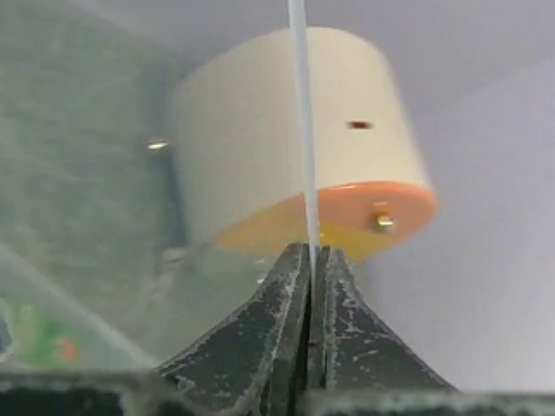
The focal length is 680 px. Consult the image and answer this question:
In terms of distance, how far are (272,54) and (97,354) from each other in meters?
0.307

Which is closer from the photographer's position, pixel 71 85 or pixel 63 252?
pixel 63 252

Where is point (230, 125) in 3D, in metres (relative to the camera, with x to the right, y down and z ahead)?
(-0.041, -0.075, 0.611)

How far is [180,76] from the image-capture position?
0.829 meters

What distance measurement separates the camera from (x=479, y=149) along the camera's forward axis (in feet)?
3.178

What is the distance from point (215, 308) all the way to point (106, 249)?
141 mm

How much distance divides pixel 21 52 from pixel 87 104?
0.077 m

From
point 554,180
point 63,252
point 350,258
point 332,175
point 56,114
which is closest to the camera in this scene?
point 332,175

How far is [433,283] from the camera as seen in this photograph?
96.7cm

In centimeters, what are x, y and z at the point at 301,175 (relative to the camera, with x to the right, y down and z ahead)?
(2.1, -2.8, 56.4)

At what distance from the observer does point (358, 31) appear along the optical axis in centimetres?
83.5

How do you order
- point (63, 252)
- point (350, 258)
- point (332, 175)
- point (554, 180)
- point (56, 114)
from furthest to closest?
point (554, 180) → point (350, 258) → point (56, 114) → point (63, 252) → point (332, 175)

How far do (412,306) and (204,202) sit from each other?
1.521ft

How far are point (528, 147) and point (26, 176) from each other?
2.138 ft

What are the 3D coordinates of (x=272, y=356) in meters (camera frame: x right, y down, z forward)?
(0.000, 0.019, 0.087)

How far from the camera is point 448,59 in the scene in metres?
0.915

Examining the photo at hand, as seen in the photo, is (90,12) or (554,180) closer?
(90,12)

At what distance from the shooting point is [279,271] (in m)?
0.123

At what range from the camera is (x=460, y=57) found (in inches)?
35.97

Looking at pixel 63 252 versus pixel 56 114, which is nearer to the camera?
pixel 63 252

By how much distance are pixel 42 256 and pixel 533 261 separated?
24.15 inches

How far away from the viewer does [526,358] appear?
859 mm

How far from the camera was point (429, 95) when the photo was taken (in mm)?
994
